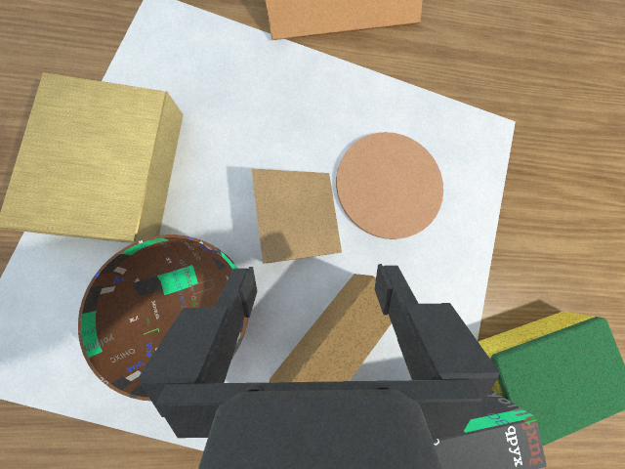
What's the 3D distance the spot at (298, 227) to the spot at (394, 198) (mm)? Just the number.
92
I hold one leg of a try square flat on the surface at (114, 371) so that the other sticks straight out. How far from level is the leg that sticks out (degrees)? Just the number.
6
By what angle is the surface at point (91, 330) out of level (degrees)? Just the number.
86
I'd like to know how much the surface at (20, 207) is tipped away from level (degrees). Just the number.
0
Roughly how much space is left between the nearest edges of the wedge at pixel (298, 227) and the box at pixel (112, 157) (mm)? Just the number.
70
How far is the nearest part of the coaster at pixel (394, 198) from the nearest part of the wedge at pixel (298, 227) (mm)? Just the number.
4
